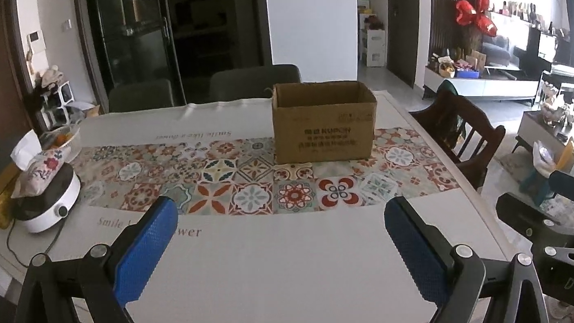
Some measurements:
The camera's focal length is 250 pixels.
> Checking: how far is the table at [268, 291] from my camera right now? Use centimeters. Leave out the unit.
32.0
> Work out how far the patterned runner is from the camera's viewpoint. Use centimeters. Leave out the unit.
55.6
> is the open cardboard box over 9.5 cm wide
yes
